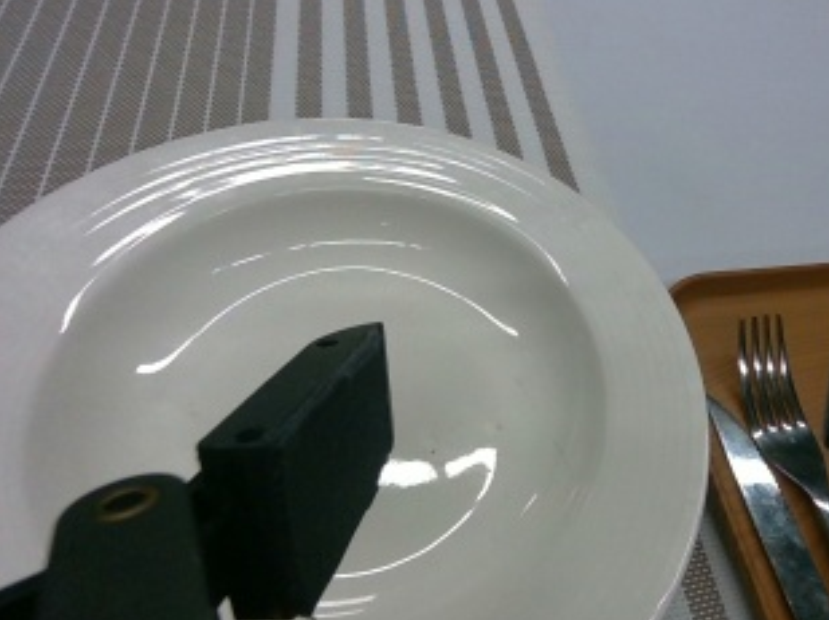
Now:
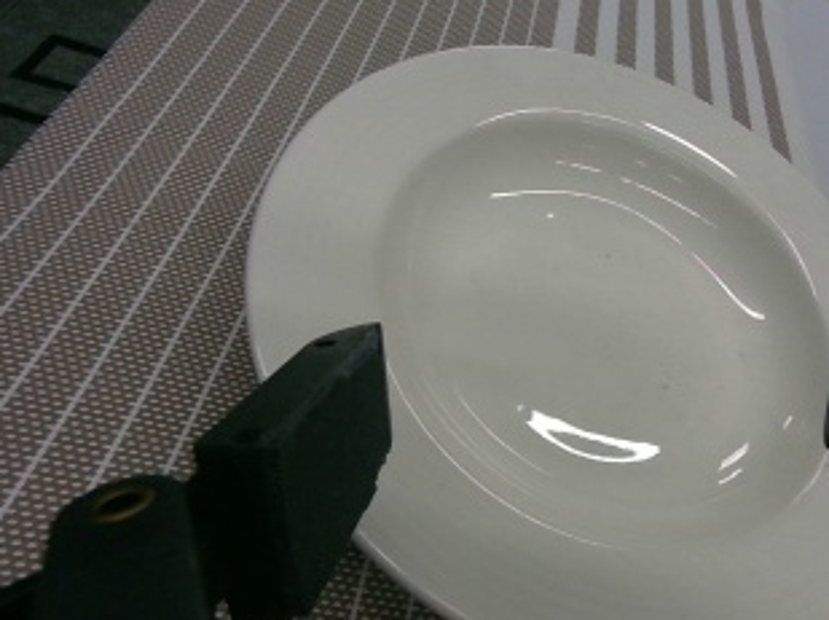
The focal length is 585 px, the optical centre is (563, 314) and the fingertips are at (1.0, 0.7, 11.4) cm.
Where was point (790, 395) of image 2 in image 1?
[571, 413]
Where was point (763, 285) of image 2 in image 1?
[518, 297]
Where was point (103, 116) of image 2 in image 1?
out of view
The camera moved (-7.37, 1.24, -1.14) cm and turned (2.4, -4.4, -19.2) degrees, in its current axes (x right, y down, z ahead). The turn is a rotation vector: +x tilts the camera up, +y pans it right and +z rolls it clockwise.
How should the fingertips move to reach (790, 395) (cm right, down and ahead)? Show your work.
Same point in image 1: (571, 413)
Lens distortion: small
Without the rotation = (571, 413) rotated by (-2.4, 4.4, 19.2) degrees = (578, 443)
Shift in x = 578 - 790 = -212 px
Pixels from centre = 578 - 563 = 15 px
Depth = (focal length * move right - pixels from centre * move ahead) / shift = (585 * (-7.37) - 15 * (-1.14)) / (-212) = (-4311.45 - (-17.1)) / (-212) = -4294.35 / (-212) = 20.3 cm
Right of the camera = (x - centre x) * depth / focal length = (790 - 563) * 20.3 / 585 = 7.9 cm
Down from the camera = (y - centre y) * depth / focal length = (395 - 314) * 20.3 / 585 = 2.8 cm
Offset = (right, down, depth) - fingertips = (7.9, 2.8, 20.3) - (1.0, 0.7, 11.4) = (6.9, 2.1, 8.9) cm
Would closing now pinch that exact spot? no
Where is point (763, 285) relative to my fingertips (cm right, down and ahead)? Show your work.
Same point in image 1: (518, 297)
Lens distortion: small
Without the rotation = (518, 297) rotated by (-2.4, 4.4, 19.2) degrees = (566, 315)
Shift in x = 566 - 763 = -197 px
Pixels from centre = 566 - 563 = 3 px
Depth = (focal length * move right - pixels from centre * move ahead) / shift = (585 * (-7.37) - 3 * (-1.14)) / (-197) = (-4311.45 - (-3.42)) / (-197) = -4308.03 / (-197) = 21.9 cm
Right of the camera = (x - centre x) * depth / focal length = (763 - 563) * 21.9 / 585 = 7.5 cm
Down from the camera = (y - centre y) * depth / focal length = (285 - 314) * 21.9 / 585 = -1.1 cm
Offset = (right, down, depth) - fingertips = (7.5, -1.1, 21.9) - (1.0, 0.7, 11.4) = (6.5, -1.8, 10.5) cm
Would closing now pinch that exact spot? no
